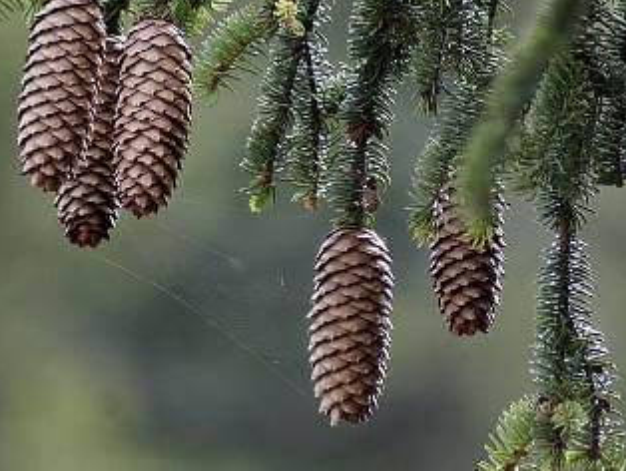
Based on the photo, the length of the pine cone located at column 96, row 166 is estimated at 0.11 m.
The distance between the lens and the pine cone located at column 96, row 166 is 1.29 m.
